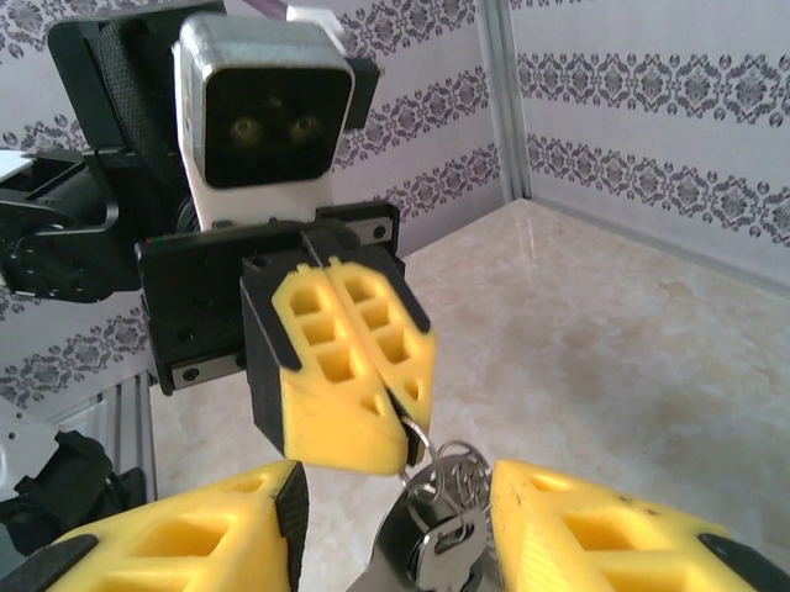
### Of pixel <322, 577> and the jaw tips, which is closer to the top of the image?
The jaw tips

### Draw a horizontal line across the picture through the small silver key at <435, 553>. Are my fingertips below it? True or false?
False

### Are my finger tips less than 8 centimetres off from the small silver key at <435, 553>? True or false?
True

